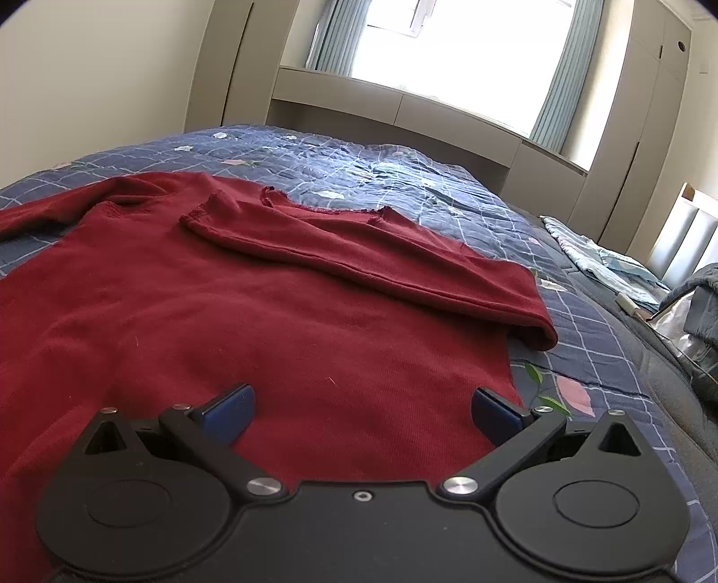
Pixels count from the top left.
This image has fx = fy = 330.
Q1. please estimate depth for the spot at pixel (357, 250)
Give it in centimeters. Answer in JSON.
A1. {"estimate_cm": 29.7}

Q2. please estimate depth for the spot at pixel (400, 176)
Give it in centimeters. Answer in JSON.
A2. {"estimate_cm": 81.0}

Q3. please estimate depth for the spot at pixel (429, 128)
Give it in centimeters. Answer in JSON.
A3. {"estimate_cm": 154.2}

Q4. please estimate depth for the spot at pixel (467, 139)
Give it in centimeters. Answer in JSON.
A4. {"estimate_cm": 154.5}

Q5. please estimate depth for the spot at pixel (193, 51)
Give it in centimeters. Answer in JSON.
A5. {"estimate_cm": 129.0}

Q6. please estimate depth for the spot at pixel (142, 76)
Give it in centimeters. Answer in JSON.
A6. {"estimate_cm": 104.5}

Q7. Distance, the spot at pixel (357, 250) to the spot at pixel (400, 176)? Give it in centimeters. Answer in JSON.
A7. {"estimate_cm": 59.6}

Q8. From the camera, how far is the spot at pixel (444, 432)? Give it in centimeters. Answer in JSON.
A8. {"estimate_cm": 15.4}

